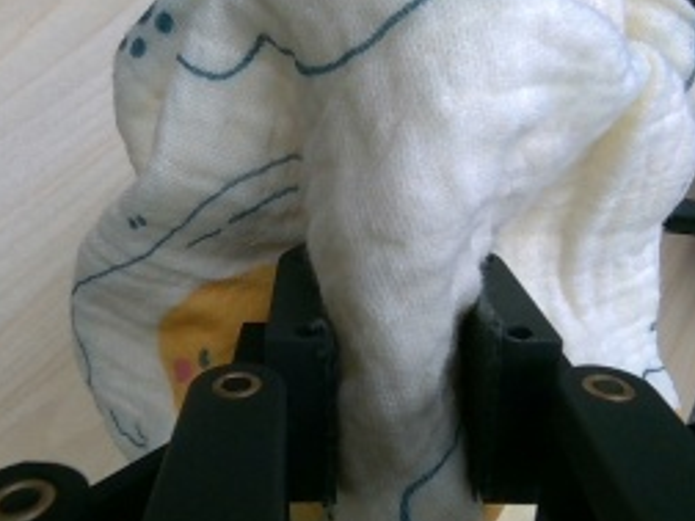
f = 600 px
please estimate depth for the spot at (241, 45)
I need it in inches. 3.4 inches from the camera.
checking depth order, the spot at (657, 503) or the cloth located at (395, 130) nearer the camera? The spot at (657, 503) sits closer.
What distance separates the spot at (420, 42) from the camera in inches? That's 2.9 inches.
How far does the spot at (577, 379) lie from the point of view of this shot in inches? Estimated at 2.9 inches.
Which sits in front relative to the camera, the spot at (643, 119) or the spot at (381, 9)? Going with the spot at (381, 9).
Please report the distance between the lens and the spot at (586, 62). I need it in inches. About 3.2 inches from the camera.
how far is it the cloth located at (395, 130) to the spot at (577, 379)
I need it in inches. Close to 1.5 inches.
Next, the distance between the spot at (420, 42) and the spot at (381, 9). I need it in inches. It comes to 0.3 inches.
